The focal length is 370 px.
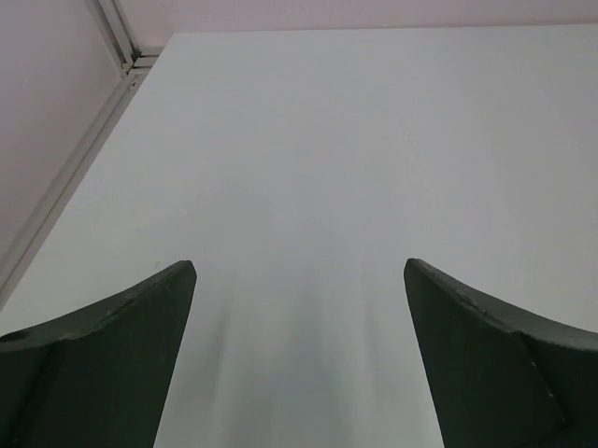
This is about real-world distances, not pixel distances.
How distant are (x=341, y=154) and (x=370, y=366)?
0.627ft

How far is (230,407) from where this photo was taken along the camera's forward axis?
0.21 metres

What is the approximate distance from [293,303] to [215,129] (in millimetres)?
215

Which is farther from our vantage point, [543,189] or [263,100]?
[263,100]

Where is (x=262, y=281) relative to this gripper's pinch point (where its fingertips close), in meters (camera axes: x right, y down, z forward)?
(-0.026, 0.023, 0.113)

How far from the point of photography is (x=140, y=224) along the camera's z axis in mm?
305

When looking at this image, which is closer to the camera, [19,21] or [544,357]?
[544,357]

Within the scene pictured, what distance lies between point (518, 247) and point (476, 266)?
0.120 feet

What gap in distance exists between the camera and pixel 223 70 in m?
0.45

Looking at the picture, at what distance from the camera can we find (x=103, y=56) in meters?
0.48

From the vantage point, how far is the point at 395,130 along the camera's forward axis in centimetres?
35.3

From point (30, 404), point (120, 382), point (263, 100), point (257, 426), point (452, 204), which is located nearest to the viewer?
point (30, 404)

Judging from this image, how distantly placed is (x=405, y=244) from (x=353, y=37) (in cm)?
31.8

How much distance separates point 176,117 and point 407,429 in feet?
1.18

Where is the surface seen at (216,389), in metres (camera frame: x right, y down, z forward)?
(-0.051, 0.100, 0.218)

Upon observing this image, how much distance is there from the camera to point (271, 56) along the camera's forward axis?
0.46 metres

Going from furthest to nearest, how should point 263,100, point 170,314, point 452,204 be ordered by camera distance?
point 263,100 → point 452,204 → point 170,314

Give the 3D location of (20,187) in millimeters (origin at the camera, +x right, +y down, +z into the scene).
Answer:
(-276, -36, 356)

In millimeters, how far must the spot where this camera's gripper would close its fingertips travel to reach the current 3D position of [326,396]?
105

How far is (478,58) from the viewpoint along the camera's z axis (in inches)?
16.38

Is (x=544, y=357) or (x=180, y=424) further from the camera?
(x=180, y=424)

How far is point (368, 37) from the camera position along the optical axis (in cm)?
46.3

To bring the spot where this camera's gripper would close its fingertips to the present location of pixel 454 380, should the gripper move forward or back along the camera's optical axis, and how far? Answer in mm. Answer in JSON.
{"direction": "back", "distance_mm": 46}

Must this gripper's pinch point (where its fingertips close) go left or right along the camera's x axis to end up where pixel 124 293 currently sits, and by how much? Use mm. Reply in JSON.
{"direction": "left", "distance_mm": 50}

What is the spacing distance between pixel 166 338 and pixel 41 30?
0.42 m

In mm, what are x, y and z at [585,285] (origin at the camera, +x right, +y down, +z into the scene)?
(189, 41, 241)

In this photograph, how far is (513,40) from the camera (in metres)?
0.43
